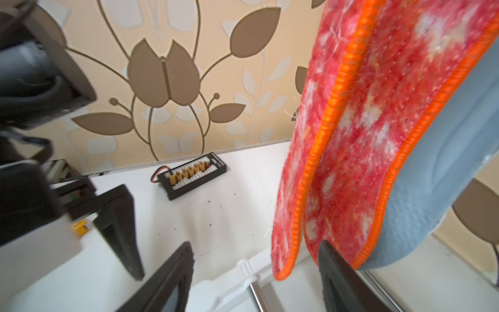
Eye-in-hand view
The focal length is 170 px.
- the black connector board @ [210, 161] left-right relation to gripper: Left
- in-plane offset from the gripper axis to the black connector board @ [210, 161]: Left 11 cm; down 13 cm
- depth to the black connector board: 44 cm
